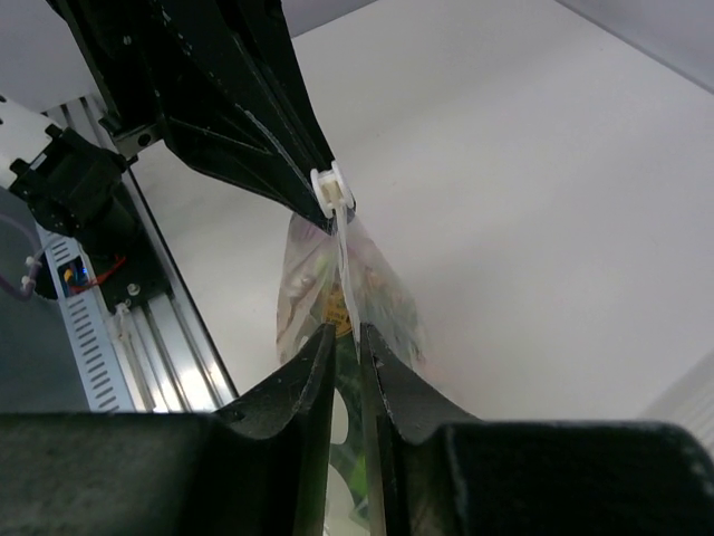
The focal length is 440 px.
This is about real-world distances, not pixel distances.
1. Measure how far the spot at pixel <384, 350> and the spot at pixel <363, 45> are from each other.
0.680 meters
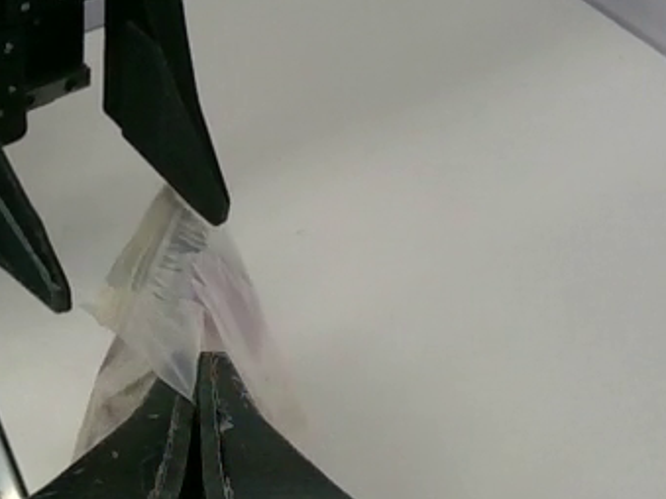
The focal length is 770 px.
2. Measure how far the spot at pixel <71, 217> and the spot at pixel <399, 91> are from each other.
0.334 meters
